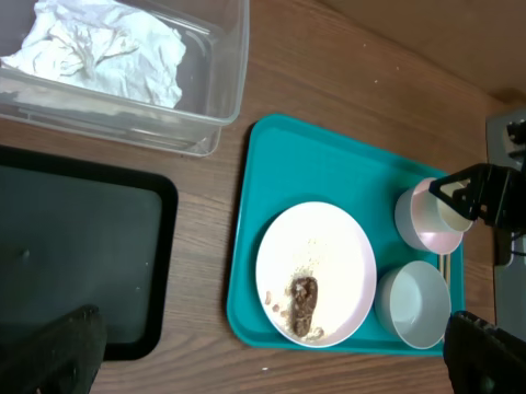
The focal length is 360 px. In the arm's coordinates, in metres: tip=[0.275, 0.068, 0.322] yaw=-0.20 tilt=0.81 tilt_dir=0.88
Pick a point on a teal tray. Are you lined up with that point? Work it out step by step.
Teal tray: pixel (310, 164)
Where the gripper would land, going straight down: (137, 291)
Error right in the picture ≈ 0.220 m
Error up in the picture ≈ 0.179 m
Picture right, in the arm's axes = (cos(yaw), sin(yaw)) = (cos(-0.20), sin(-0.20)) = (0.980, -0.199)
Picture up, in the arm's axes = (-sin(yaw), cos(yaw)) = (0.199, 0.980)
Move = error right × picture right + error up × picture up = 0.220 × (0.980, -0.199) + 0.179 × (0.199, 0.980) = (0.251, 0.132) m
Goal = tip + move = (0.275, 0.068) + (0.251, 0.132) = (0.526, 0.200) m
Length of the move = √(0.251² + 0.132²) = 0.284 m
Lined up (within 0.02 m)? 0.284 ≥ 0.02, so no
